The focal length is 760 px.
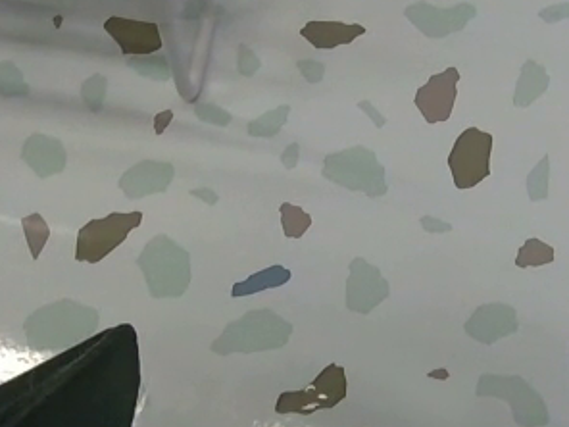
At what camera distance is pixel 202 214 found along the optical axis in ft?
0.709

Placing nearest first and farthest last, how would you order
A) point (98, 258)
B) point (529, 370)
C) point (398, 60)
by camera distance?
point (529, 370) → point (98, 258) → point (398, 60)

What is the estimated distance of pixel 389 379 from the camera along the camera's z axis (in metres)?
0.190

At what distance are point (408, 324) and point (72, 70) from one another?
130 mm

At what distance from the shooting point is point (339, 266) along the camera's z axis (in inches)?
8.09

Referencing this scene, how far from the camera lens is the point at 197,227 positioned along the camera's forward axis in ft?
0.703

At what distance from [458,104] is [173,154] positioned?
8.5 cm

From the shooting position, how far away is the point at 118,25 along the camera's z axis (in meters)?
0.248

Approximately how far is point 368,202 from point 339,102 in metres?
0.035

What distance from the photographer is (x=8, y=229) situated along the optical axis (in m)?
0.219

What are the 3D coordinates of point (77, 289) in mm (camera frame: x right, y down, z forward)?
(-55, 21, 209)

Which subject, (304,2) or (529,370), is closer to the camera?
(529,370)

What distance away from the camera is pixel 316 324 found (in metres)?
0.199

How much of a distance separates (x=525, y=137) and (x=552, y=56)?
0.103ft

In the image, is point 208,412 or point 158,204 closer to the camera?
point 208,412

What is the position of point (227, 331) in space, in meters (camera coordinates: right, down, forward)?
(-0.015, 0.031, 0.200)

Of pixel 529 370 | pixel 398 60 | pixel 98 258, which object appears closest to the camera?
pixel 529 370

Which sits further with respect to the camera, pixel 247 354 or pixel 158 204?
pixel 158 204

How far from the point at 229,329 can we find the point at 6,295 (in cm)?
6.1

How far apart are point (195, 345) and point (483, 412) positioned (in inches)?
3.00

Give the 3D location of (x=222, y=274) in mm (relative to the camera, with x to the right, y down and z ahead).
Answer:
(-17, 17, 208)

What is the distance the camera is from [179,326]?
202 mm

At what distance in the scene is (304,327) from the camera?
0.651 ft
